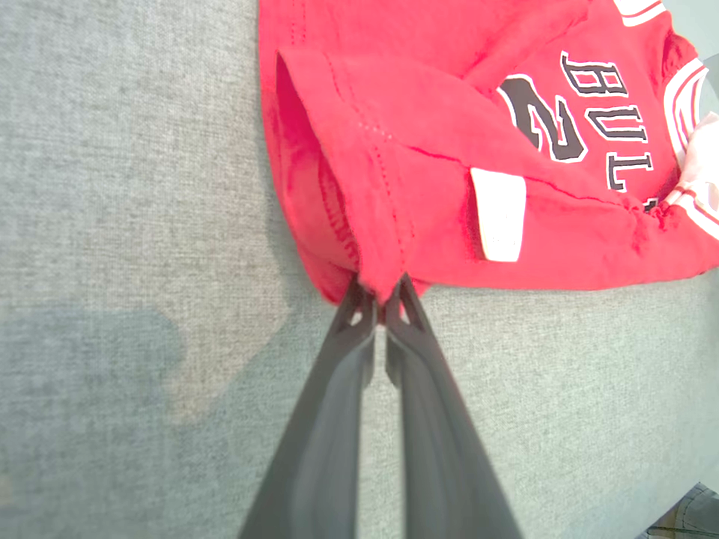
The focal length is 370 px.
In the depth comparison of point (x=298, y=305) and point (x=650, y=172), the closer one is point (x=298, y=305).
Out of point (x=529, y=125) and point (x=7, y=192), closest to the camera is point (x=7, y=192).
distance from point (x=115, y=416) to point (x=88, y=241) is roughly 4.8 cm
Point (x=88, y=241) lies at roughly 9.9 cm from the camera.
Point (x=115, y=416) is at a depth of 9.9 cm.
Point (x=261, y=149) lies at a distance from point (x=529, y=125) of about 13.9 cm.
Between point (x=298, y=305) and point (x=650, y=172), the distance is 26.5 cm.
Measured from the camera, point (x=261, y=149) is 12.3 cm away.
